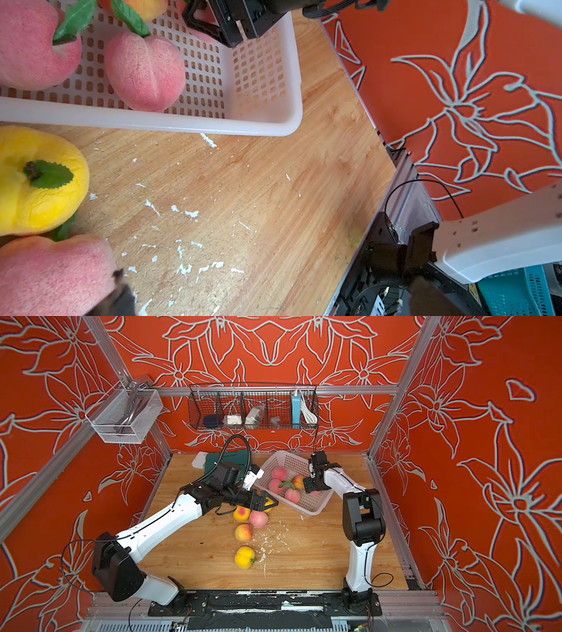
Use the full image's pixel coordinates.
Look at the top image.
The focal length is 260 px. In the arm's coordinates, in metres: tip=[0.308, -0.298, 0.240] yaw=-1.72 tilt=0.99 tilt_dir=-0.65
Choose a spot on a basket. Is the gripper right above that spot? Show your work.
Basket: pixel (128, 122)
Going straight down, the gripper lands at: (133, 268)
Offset right in the image ≈ -0.040 m
Offset up in the image ≈ 0.096 m
Image right, in the arm's axes = (cos(yaw), sin(yaw)) = (cos(-1.72), sin(-1.72)) = (-0.149, -0.989)
Image up, in the arm's axes = (-sin(yaw), cos(yaw)) = (0.989, -0.149)
Move = offset right * image right + offset up * image up = -0.040 * (-0.149, -0.989) + 0.096 * (0.989, -0.149) = (0.101, 0.025) m
Target = tip + move = (0.308, -0.298) + (0.101, 0.025) = (0.409, -0.273) m
Length of the move = sqrt(0.101^2 + 0.025^2) = 0.104 m
Lined up (within 0.02 m)? 0.104 >= 0.02, so no
